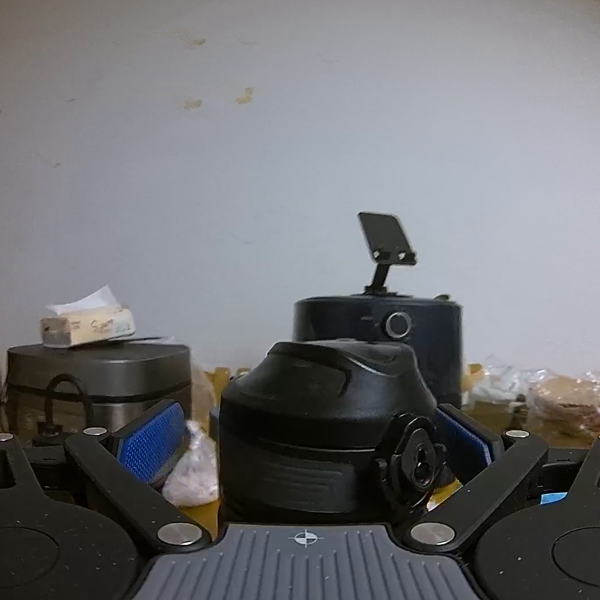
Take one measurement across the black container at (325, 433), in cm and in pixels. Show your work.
Physical size ≈ 5.8 cm
Edges: (219, 431), (435, 432)
Apparent size = √((435 - 219)² + (432 - 431)²) = 216 px
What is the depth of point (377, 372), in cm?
10.6
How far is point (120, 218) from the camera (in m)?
0.961
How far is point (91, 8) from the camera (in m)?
0.966
